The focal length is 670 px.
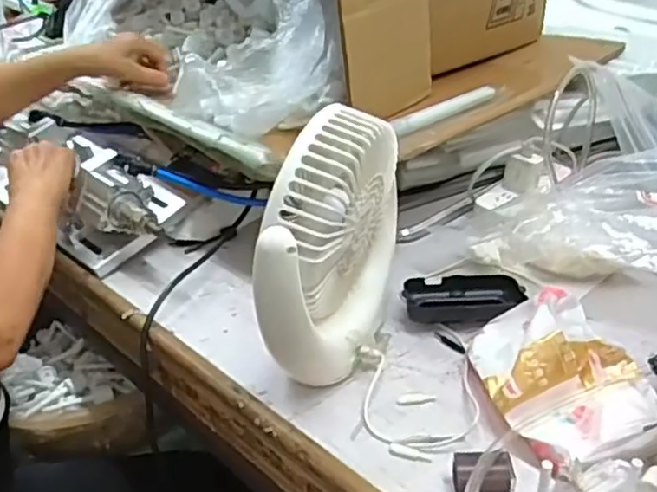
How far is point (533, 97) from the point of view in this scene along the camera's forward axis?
2.763ft

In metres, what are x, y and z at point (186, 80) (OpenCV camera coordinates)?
(-0.156, -0.182, 0.743)

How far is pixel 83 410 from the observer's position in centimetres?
78.2

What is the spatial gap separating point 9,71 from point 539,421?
71.7 cm

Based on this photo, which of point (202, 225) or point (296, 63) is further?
point (202, 225)

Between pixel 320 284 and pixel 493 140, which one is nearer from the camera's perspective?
pixel 320 284

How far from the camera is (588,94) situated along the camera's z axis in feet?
2.79

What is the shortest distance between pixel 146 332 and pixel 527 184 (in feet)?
1.48

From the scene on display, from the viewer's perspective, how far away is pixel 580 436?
1.588ft

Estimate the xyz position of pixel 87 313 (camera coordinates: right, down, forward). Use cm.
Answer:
(-26.2, 7.3, 73.5)

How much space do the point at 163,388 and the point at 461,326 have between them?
0.29m

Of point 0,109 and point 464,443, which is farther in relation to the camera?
point 0,109

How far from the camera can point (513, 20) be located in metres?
0.96

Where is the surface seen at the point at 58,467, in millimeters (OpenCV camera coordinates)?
(-305, 250, 760)

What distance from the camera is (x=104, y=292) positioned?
2.266 ft

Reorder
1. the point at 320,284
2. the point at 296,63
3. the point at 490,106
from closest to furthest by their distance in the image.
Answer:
1. the point at 320,284
2. the point at 296,63
3. the point at 490,106

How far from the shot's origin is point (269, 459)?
0.53 meters

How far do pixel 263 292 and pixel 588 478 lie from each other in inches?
9.94

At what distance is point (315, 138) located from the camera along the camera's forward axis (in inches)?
18.85

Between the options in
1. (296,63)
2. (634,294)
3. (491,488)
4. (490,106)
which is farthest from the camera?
(490,106)

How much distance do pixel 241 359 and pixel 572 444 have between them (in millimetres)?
282

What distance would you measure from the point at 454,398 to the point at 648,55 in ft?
2.29

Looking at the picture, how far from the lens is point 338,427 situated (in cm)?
52.3
